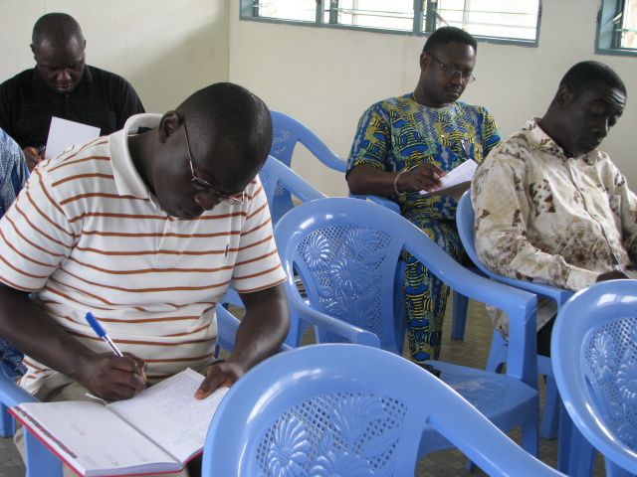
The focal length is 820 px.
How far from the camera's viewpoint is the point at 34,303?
1.60m

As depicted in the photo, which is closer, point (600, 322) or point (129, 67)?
point (600, 322)

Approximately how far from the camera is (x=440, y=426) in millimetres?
1253

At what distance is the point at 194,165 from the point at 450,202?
6.17 ft

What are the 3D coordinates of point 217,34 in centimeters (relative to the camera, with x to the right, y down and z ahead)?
(-77, -156, 626)

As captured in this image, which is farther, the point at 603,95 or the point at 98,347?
the point at 603,95

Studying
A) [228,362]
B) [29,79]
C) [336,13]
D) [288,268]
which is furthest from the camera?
[336,13]

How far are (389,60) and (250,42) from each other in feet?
4.65

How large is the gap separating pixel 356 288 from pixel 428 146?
3.39 feet

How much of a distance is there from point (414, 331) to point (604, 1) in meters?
2.18

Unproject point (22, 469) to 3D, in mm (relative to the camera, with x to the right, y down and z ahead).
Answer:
(-851, 665, 2359)

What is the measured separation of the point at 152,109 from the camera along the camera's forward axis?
6.06 m

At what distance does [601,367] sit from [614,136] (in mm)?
2631

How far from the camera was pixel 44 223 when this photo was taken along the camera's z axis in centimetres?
154

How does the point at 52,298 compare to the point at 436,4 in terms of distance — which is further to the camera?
the point at 436,4

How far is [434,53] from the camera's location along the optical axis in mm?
3326

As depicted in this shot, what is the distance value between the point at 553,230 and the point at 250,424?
164 cm

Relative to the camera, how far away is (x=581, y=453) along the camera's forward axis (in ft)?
6.82

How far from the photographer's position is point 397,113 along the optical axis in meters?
3.29

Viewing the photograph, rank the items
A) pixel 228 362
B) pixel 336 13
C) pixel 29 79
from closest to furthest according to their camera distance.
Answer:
pixel 228 362
pixel 29 79
pixel 336 13

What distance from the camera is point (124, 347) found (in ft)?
5.35

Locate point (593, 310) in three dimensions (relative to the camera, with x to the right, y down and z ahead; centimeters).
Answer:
(54, 14, 162)

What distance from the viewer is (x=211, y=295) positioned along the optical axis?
173cm
